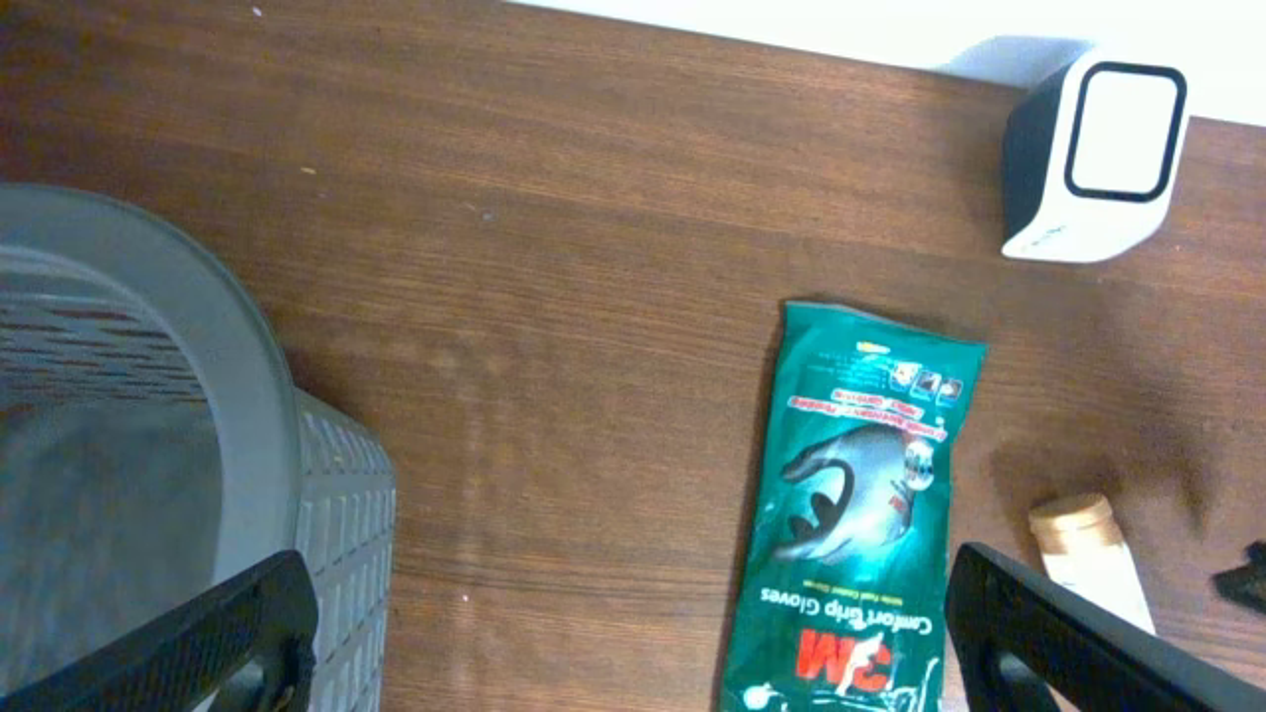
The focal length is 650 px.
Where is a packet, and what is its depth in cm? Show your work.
Location: (837, 639)
Endpoints: (755, 505), (945, 530)
Apparent span = √((945 - 755)² + (530 - 505)²) = 192 px
Real span ≈ 12.6 cm
Depth = focal length · real span / apparent span = 650 · 12.6 / 192 = 42.7 cm
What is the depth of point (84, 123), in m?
0.441
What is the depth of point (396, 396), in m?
0.429
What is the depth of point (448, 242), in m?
0.449
